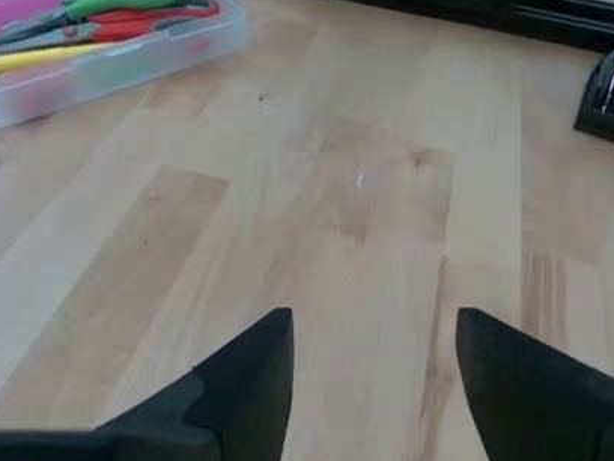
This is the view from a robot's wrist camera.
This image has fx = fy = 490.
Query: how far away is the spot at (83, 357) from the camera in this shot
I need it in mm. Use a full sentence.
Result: From the viewpoint of this photo, the spot at (83, 357) is 235 millimetres away.
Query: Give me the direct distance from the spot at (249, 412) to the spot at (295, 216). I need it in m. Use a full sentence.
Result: The real-world distance between the spot at (249, 412) and the spot at (295, 216) is approximately 0.233 metres.
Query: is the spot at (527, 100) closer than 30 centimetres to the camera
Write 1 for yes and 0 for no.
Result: 0
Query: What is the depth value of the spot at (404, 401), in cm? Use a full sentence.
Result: From the lens, the spot at (404, 401) is about 22.5 centimetres away.
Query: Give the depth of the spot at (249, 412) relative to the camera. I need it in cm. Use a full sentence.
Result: The spot at (249, 412) has a depth from the camera of 7.0 centimetres.
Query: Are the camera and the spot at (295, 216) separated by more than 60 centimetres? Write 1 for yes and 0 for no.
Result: 0
